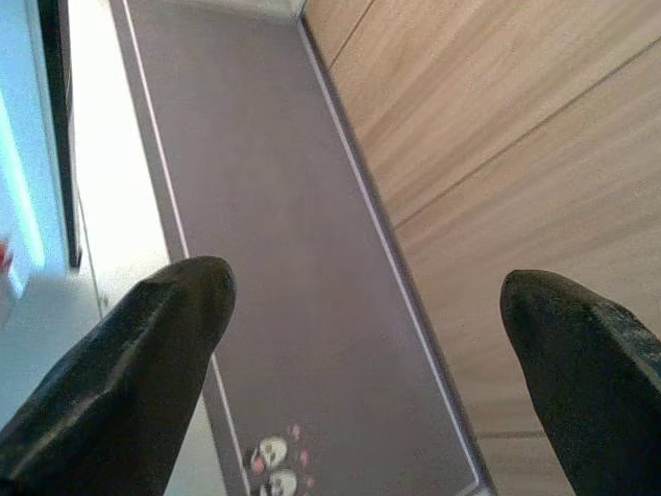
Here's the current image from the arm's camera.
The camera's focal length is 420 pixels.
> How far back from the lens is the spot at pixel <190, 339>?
That's 7.6 centimetres.
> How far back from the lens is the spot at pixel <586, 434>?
That's 7.1 centimetres.
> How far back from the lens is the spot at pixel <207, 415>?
That's 63.2 centimetres.
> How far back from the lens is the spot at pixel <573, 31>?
That's 54.1 centimetres.
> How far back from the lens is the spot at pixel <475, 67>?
That's 67.8 centimetres.
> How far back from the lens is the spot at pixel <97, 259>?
That's 64.9 centimetres.
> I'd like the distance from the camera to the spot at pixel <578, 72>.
Somewhere near 54.6 centimetres.
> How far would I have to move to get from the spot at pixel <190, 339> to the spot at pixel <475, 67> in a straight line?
Roughly 72.5 centimetres.
